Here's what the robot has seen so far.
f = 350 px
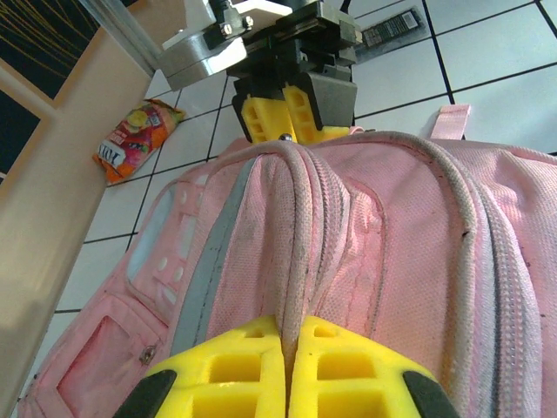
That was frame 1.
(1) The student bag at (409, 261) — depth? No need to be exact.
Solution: About 99 mm
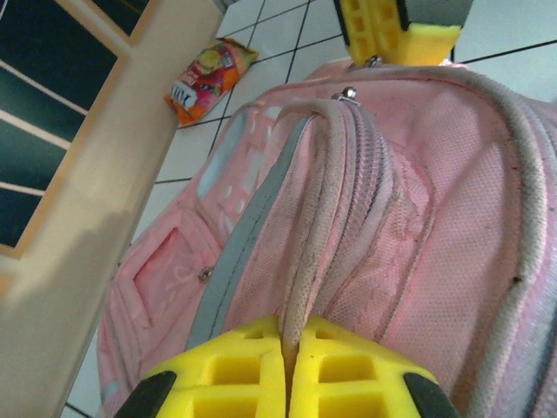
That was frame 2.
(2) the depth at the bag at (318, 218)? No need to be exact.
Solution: About 98 mm
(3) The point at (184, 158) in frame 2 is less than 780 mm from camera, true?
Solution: Yes
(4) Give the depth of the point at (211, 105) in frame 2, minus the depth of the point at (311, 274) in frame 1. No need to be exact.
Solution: 427 mm
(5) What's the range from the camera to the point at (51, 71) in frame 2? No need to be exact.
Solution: About 440 mm
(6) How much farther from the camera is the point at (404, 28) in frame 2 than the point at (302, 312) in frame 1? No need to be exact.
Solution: 83 mm
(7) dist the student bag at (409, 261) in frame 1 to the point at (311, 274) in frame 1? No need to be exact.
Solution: About 34 mm
